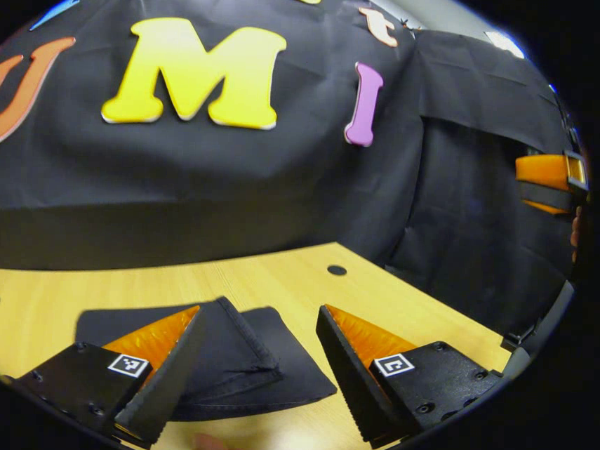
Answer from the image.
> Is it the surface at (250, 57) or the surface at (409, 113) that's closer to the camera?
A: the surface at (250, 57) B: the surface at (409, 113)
A
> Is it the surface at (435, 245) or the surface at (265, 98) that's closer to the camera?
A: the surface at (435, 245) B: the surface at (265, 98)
B
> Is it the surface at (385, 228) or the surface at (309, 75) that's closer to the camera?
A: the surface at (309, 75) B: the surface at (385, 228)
A
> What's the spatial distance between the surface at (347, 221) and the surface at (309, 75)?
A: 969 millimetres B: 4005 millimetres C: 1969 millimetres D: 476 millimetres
D
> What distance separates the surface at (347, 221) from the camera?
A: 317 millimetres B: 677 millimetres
B
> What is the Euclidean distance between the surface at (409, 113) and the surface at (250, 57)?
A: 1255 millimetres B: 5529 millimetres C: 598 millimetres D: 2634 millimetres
C
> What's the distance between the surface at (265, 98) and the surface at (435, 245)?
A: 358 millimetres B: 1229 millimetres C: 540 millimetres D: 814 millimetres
D
